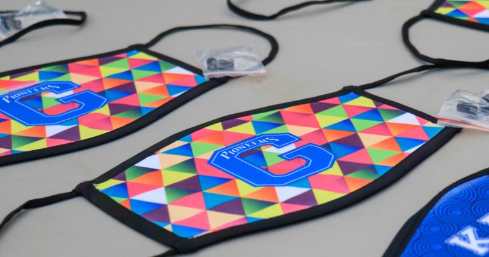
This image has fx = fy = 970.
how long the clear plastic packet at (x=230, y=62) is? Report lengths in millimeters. About 45mm.
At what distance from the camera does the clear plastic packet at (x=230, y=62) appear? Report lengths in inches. About 26.3in.
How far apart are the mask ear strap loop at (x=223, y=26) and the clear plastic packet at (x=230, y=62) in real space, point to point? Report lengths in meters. About 0.079m.
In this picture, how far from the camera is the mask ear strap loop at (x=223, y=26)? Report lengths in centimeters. About 74.0cm.
